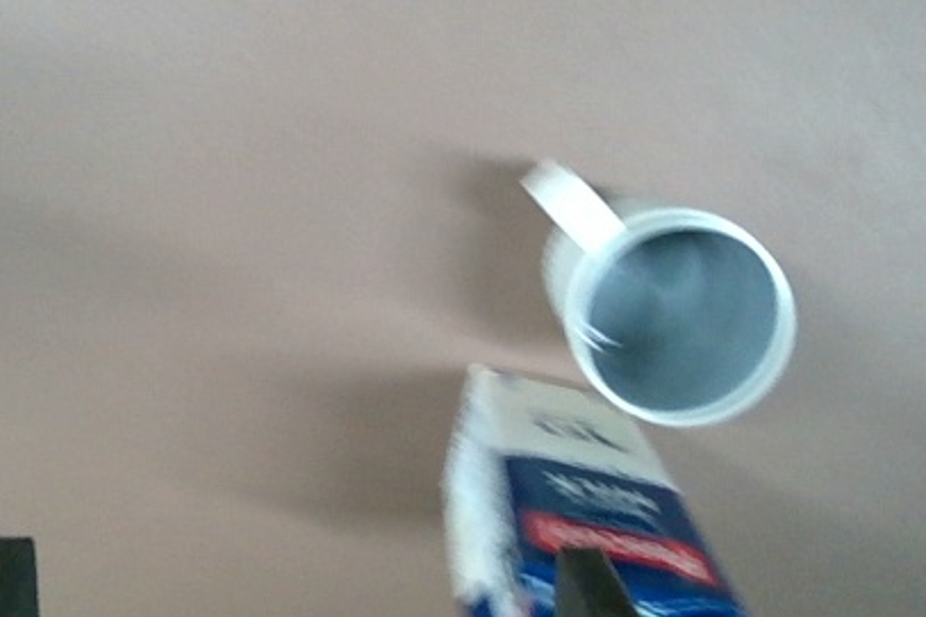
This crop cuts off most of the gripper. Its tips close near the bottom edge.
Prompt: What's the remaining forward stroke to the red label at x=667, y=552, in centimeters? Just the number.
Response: 12.2

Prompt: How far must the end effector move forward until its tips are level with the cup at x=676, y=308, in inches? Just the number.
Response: 10.5

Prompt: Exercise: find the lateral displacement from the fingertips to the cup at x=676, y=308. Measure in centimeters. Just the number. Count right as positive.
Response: 16.7

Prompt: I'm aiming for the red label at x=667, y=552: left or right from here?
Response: right

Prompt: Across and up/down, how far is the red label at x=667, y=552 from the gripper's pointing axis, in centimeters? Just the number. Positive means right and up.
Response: (11.4, -4.5)

